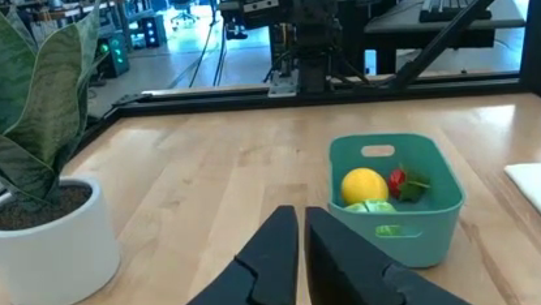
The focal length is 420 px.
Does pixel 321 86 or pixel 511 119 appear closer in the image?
pixel 511 119

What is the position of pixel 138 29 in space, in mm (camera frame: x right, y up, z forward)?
(-1485, 1386, 4731)

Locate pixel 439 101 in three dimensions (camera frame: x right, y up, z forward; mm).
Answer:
(281, 85, 705)

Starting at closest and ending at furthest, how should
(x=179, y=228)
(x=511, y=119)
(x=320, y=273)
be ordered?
(x=320, y=273) < (x=179, y=228) < (x=511, y=119)

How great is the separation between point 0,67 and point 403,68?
61.1cm

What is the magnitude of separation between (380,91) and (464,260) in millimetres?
433

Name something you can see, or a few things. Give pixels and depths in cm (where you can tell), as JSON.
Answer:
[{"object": "tupperware", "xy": [398, 198]}, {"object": "lemon", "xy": [364, 188], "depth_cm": 38.9}]

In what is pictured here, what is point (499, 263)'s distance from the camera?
336 millimetres

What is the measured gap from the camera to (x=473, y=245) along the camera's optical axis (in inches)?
14.16

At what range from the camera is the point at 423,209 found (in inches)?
16.03

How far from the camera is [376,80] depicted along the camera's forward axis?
777 mm

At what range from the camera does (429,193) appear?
407 millimetres

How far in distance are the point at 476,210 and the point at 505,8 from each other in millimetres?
833

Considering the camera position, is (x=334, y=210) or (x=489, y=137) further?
(x=489, y=137)

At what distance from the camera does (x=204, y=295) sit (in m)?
0.063

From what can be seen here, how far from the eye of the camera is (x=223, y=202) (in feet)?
1.530

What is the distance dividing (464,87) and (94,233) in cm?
62.9

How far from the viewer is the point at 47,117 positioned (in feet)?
0.959
